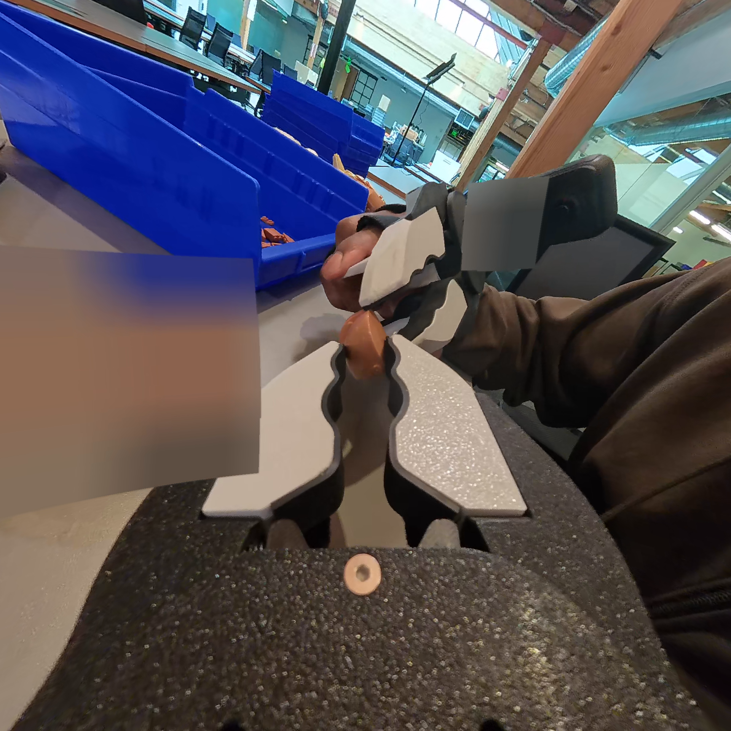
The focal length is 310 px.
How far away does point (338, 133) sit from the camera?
831mm

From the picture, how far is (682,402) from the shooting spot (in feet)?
0.777

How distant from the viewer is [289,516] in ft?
0.218

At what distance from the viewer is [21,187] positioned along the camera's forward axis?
25.3 cm

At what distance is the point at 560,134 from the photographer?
1371 mm

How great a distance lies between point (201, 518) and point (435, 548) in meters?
0.046

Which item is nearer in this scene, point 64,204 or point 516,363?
point 64,204

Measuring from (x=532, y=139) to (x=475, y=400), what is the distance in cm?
186.9

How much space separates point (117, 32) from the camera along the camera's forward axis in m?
1.484

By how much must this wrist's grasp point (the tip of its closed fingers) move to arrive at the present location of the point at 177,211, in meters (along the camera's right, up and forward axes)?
(-0.150, 0.114, 0.102)

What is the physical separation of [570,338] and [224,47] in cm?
605.3

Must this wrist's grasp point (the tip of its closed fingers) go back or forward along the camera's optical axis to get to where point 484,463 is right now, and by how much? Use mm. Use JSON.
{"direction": "back", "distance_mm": 71}

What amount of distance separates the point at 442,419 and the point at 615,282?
0.960 meters

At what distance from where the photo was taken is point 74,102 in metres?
0.231

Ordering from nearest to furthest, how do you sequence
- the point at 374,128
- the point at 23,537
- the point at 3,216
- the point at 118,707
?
the point at 118,707 → the point at 23,537 → the point at 3,216 → the point at 374,128

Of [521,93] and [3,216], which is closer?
[3,216]

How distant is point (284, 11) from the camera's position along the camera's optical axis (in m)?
4.962

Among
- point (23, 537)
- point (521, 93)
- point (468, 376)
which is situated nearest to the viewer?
point (23, 537)

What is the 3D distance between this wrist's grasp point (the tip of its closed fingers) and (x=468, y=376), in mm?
273

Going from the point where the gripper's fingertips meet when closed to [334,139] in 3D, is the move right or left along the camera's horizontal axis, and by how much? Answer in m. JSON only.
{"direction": "left", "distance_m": 0.085}

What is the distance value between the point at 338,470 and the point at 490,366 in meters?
0.356

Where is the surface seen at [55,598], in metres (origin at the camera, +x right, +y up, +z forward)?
(-0.108, -0.081, 0.107)

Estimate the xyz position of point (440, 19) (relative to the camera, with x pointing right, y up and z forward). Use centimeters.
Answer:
(117.6, 543.8, 482.2)

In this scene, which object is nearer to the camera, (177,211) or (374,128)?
(177,211)

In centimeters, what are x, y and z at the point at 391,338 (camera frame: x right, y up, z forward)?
(1.0, 1.1, 12.3)

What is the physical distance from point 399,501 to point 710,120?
5.703 meters

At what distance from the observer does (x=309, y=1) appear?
195.08 inches
